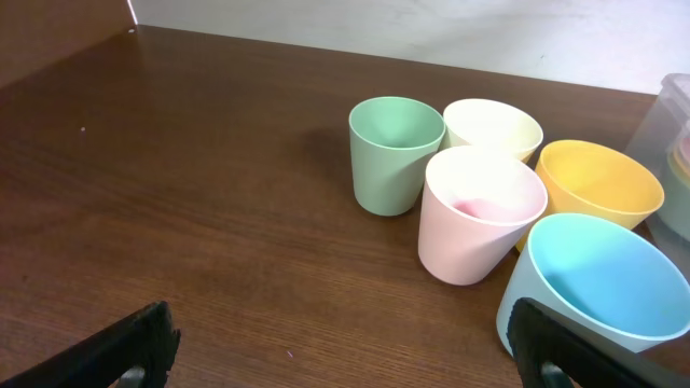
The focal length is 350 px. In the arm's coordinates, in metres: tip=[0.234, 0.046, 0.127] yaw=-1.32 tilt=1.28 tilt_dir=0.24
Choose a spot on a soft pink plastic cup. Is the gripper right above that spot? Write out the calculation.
Soft pink plastic cup: at (485, 199)
Spot straight below the gripper: below the picture
Offset right in the picture ≈ 0.113 m
Offset up in the picture ≈ 0.150 m
Picture right, in the arm's axes = (cos(yaw), sin(yaw)) = (cos(-1.32), sin(-1.32)) = (0.248, -0.969)
Picture up, in the arm's axes = (-sin(yaw), cos(yaw)) = (0.969, 0.248)
Move = offset right × picture right + offset up × picture up = 0.113 × (0.248, -0.969) + 0.150 × (0.969, 0.248) = (0.173, -0.072) m
New position = tip + move = (0.234, 0.046) + (0.173, -0.072) = (0.407, -0.026) m
Distance to move = √(0.173² + (-0.072)²) = 0.187 m
Lined up (within 0.02 m)? 0.187 ≥ 0.02, so no
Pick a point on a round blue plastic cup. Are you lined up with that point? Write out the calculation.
Round blue plastic cup: at (593, 271)
Spot straight below the gripper: below the picture
Offset right in the picture ≈ 0.162 m
Offset up in the picture ≈ 0.082 m
Picture right, in the arm's axes = (cos(yaw), sin(yaw)) = (cos(-1.32), sin(-1.32)) = (0.248, -0.969)
Picture up, in the arm's axes = (-sin(yaw), cos(yaw)) = (0.969, 0.248)
Move = offset right × picture right + offset up × picture up = 0.162 × (0.248, -0.969) + 0.082 × (0.969, 0.248) = (0.120, -0.137) m
New position = tip + move = (0.234, 0.046) + (0.120, -0.137) = (0.354, -0.091) m
Distance to move = √(0.120² + (-0.137)²) = 0.182 m
Lined up (within 0.02 m)? 0.182 ≥ 0.02, so no
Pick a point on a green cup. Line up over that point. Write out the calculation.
Green cup: at (396, 124)
Spot straight below the gripper: below the picture
Offset right in the picture ≈ 0.047 m
Offset up in the picture ≈ 0.224 m
Picture right, in the arm's axes = (cos(yaw), sin(yaw)) = (cos(-1.32), sin(-1.32)) = (0.248, -0.969)
Picture up, in the arm's axes = (-sin(yaw), cos(yaw)) = (0.969, 0.248)
Move = offset right × picture right + offset up × picture up = 0.047 × (0.248, -0.969) + 0.224 × (0.969, 0.248) = (0.229, 0.010) m
New position = tip + move = (0.234, 0.046) + (0.229, 0.010) = (0.463, 0.056) m
Distance to move = √(0.229² + 0.010²) = 0.229 m
Lined up to begin with (within 0.02 m)? 0.229 ≥ 0.02, so no
